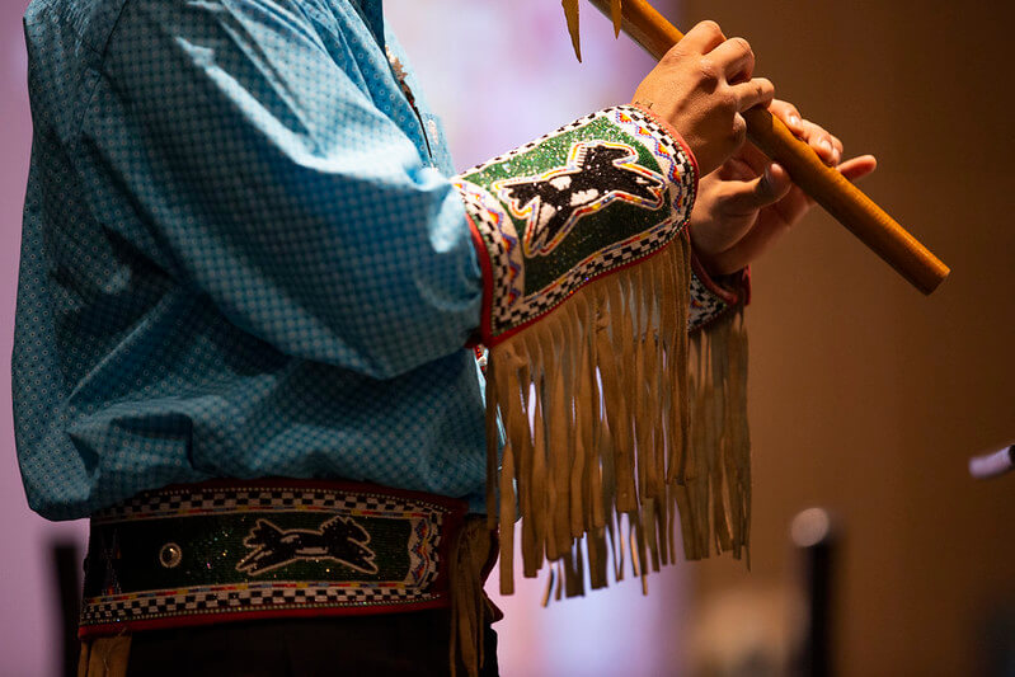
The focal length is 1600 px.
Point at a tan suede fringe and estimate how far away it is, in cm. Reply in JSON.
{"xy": [619, 431], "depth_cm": 127.7}
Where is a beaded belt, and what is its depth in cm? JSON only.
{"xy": [266, 553], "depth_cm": 118.6}
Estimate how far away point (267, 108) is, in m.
1.13
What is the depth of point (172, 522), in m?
1.19
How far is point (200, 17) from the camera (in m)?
1.14
